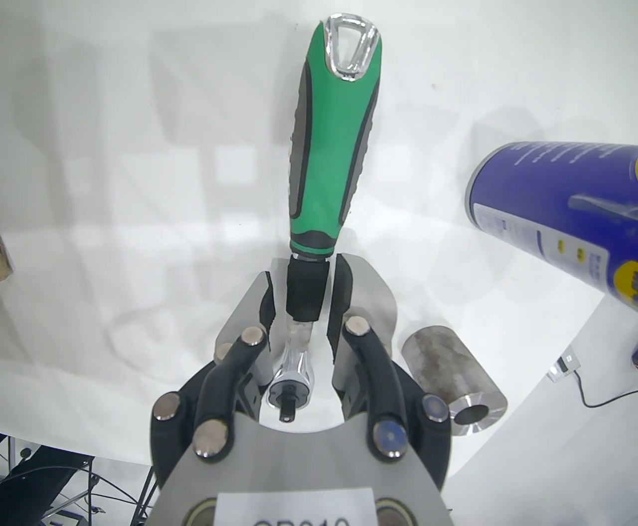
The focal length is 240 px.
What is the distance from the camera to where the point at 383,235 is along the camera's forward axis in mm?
128

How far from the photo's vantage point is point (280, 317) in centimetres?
15.5

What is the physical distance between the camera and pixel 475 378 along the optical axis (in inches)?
4.63

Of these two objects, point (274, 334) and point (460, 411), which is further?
point (274, 334)

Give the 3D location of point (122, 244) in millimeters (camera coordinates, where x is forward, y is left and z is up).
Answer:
(131, 103, 11)

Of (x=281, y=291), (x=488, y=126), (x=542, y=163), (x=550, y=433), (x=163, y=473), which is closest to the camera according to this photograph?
(x=163, y=473)

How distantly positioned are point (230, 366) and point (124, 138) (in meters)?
0.113

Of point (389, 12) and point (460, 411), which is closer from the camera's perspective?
point (389, 12)

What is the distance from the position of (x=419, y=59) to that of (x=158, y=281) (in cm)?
17.2

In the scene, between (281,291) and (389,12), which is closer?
(389,12)

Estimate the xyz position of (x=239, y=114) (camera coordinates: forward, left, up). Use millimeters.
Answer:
(103, 31, 65)

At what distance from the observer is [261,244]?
131mm

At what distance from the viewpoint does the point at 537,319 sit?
153mm

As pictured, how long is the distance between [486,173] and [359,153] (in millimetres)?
64

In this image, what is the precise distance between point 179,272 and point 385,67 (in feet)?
0.473

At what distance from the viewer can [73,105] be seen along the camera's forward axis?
0.099 metres

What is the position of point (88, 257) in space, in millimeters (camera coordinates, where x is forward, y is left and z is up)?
(135, 126, 4)

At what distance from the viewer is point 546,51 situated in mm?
89

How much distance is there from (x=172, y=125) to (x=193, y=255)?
0.065 m

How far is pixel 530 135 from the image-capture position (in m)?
0.105

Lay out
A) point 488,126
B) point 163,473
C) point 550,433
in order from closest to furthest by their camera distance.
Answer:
point 163,473
point 488,126
point 550,433

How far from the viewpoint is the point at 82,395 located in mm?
192

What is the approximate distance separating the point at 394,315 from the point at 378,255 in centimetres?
5.2
